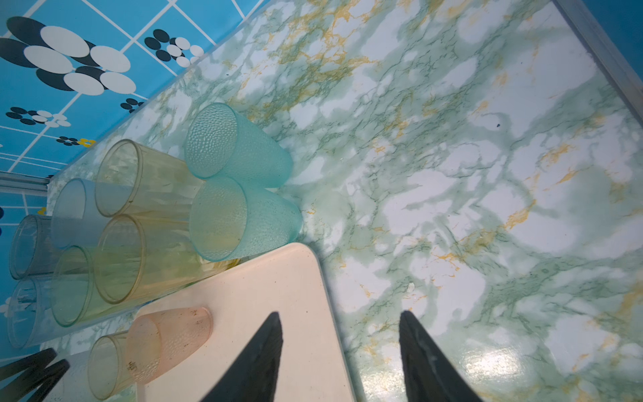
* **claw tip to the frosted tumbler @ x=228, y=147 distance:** 19.8cm
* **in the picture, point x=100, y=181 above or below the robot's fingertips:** above
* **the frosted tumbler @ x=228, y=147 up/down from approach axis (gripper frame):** up 2.6cm
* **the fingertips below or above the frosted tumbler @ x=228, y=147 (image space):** below
